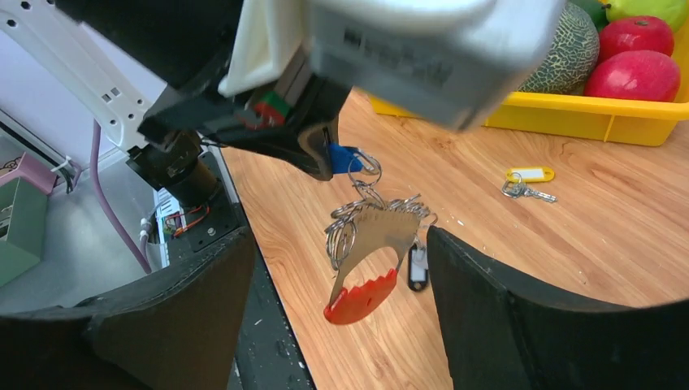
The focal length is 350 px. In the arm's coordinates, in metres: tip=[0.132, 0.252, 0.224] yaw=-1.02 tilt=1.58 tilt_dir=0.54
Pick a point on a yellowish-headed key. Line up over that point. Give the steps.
Yellowish-headed key: pixel (529, 175)
Spot straight below the gripper: (327, 235)
Gap right in the image ≈ 0.158 m
Gap up in the image ≈ 0.180 m
Image right, in the arm's axes = (cos(yaw), sin(yaw)) = (cos(-1.02), sin(-1.02)) = (0.523, -0.852)
Image up, in the arm's axes = (-sin(yaw), cos(yaw)) = (0.852, 0.523)
Move = gap right × image right + gap up × image up = 0.158 × (0.523, -0.852) + 0.180 × (0.852, 0.523) = (0.236, -0.040) m
Target = tip + move = (0.132, 0.252) + (0.236, -0.040) = (0.368, 0.212) m
Distance to move = √(0.236² + (-0.040)²) = 0.239 m
Lined up before moving (within 0.02 m)? 0.239 ≥ 0.02, so no
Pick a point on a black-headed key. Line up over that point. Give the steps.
Black-headed key: pixel (416, 265)
Spot straight below the gripper: (327, 235)
Gap right in the image ≈ 0.021 m
Gap up in the image ≈ 0.094 m, ignoring height (the point only appears below the landing spot because of the viewpoint)
Image right, in the arm's axes = (cos(yaw), sin(yaw)) = (cos(-1.02), sin(-1.02)) = (0.523, -0.852)
Image up, in the arm's axes = (-sin(yaw), cos(yaw)) = (0.852, 0.523)
Move = gap right × image right + gap up × image up = 0.021 × (0.523, -0.852) + 0.094 × (0.852, 0.523) = (0.091, 0.031) m
Target = tip + move = (0.132, 0.252) + (0.091, 0.031) = (0.223, 0.283) m
Distance to move = √(0.091² + 0.031²) = 0.096 m
Lined up before moving (within 0.02 m)? 0.096 ≥ 0.02, so no
